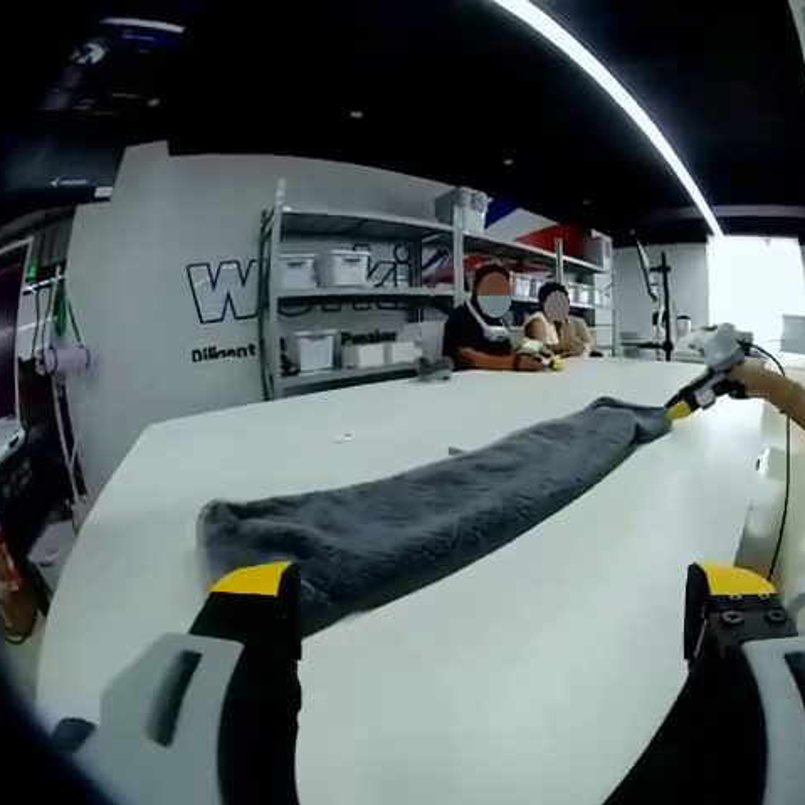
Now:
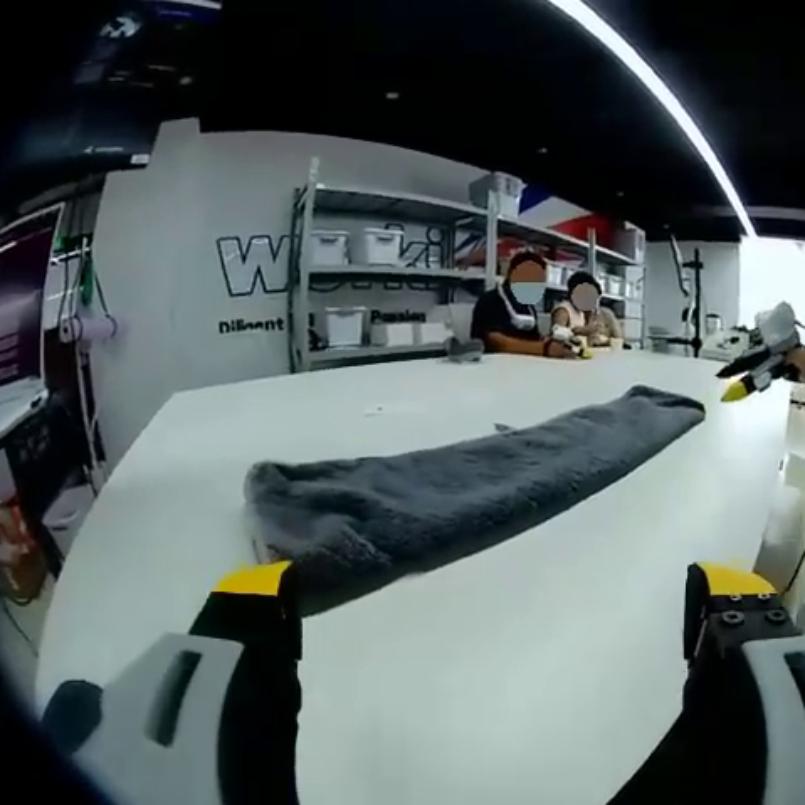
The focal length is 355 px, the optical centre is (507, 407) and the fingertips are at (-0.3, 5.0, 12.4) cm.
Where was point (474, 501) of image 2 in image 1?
[417, 534]
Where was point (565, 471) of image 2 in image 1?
[513, 496]
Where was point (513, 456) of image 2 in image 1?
[463, 482]
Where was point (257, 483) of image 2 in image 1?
[210, 523]
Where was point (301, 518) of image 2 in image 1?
[248, 558]
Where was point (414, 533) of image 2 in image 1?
[352, 571]
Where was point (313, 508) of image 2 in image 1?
[260, 547]
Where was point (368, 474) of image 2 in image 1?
[314, 510]
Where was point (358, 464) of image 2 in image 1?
[306, 500]
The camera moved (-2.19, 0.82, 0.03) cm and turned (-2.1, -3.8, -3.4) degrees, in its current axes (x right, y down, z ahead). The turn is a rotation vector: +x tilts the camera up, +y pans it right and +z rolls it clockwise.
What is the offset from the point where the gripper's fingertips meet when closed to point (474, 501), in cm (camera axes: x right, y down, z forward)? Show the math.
Match in image 1: (417, 534)
Lens distortion: too large to triangulate
Depth ≈ 25.9 cm
Right of the camera ≈ -2.5 cm
Down from the camera ≈ 7.1 cm
Offset = (right, down, depth) − fingertips = (-2.5, 7.1, 25.9) − (-0.3, 5.0, 12.4) = (-2.2, 2.1, 13.5) cm
Would closing now pinch that exact spot? no
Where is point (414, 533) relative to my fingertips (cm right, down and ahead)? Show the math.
Match in image 1: (352, 571)
Lens distortion: too large to triangulate
Depth ≈ 21.9 cm
Right of the camera ≈ -6.2 cm
Down from the camera ≈ 8.4 cm
Offset = (right, down, depth) − fingertips = (-6.2, 8.4, 21.9) − (-0.3, 5.0, 12.4) = (-5.9, 3.4, 9.5) cm
Would closing now pinch that exact spot? no
